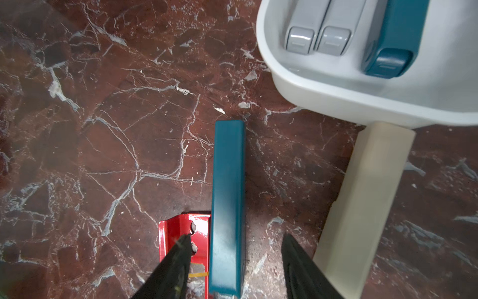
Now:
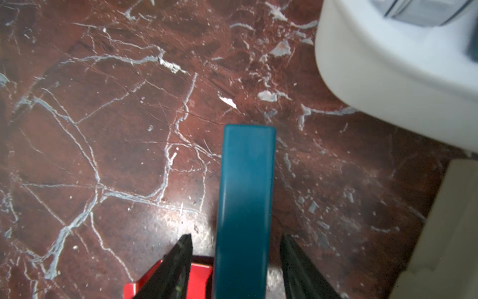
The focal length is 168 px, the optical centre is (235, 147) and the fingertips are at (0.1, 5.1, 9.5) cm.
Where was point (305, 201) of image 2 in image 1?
[270, 169]
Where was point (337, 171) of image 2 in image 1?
[289, 148]
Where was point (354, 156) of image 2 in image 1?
[299, 138]
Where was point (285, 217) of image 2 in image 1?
[258, 180]
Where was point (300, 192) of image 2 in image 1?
[267, 163]
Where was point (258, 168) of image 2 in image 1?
[234, 148]
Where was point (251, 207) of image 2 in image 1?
[231, 175]
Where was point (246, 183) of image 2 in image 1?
[228, 159]
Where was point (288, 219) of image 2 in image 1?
[260, 181]
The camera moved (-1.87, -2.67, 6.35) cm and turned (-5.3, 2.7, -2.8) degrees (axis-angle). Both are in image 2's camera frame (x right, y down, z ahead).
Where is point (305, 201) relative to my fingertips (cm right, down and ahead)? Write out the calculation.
Same point in image 1: (270, 169)
Lens distortion: small
With the camera's turn undone = (270, 169) rotated by (5.3, -2.7, 2.8) degrees = (261, 155)
Parallax in y = 155 - 201 = -46 px
Pixels from centre = 155 - 147 = 8 px
Depth = (focal length * move down - pixels from centre * move ahead) / parallax = (168 * (-2.67) - 8 * 6.35) / (-46) = (-448.56 - 50.8) / (-46) = -499.36 / (-46) = 10.9 cm
Right of the camera ≈ 4.6 cm
Down from the camera ≈ 3.3 cm
Offset = (right, down, depth) - fingertips = (4.6, 3.3, 10.9) - (0.1, 5.1, 9.5) = (4.5, -1.8, 1.4) cm
Between the fingers? no
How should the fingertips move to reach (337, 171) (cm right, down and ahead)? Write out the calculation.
Same point in image 1: (289, 148)
Lens distortion: small
With the camera's turn undone = (289, 148) rotated by (5.3, -2.7, 2.8) degrees = (281, 135)
Parallax in x = 281 - 337 = -56 px
Pixels from centre = 281 - 235 = 46 px
Depth = (focal length * move right - pixels from centre * move ahead) / parallax = (168 * (-1.87) - 46 * 6.35) / (-56) = (-314.16 - 292.1) / (-56) = -606.26 / (-56) = 10.8 cm
Right of the camera = (x - centre x) * depth / focal length = (337 - 235) * 10.8 / 168 = 6.6 cm
Down from the camera = (y - centre y) * depth / focal length = (171 - 147) * 10.8 / 168 = 1.5 cm
Offset = (right, down, depth) - fingertips = (6.6, 1.5, 10.8) - (0.1, 5.1, 9.5) = (6.5, -3.6, 1.3) cm
Between the fingers? no
